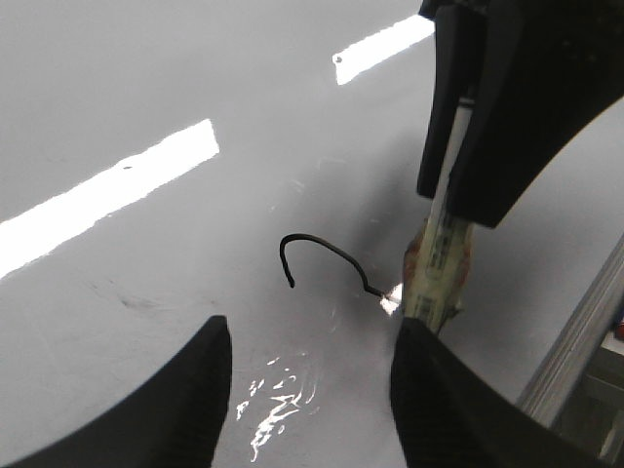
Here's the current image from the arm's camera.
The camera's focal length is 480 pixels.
What's the z-distance of the surface at (528, 323) from the camera? (Unit: inches) Number only.
10.2

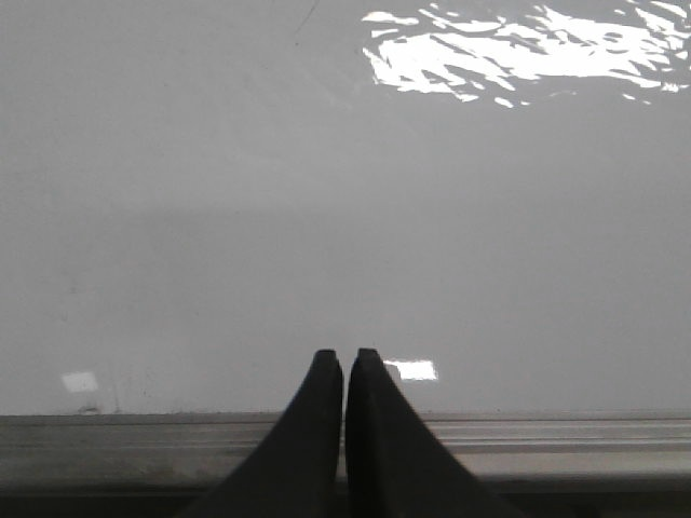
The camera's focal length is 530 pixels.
What's the z-distance of the surface at (298, 33) from the camera? (Unit: inches) Number only.
6.9

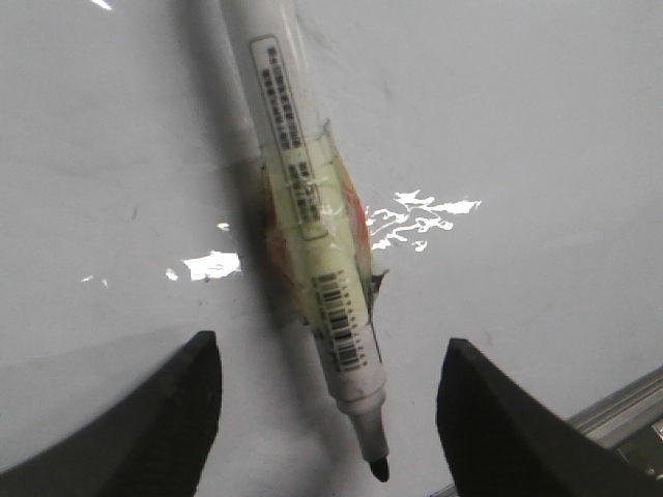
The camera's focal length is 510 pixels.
What's the z-distance of the surface at (82, 466) from the camera? (Unit: inches) Number only.
2.5

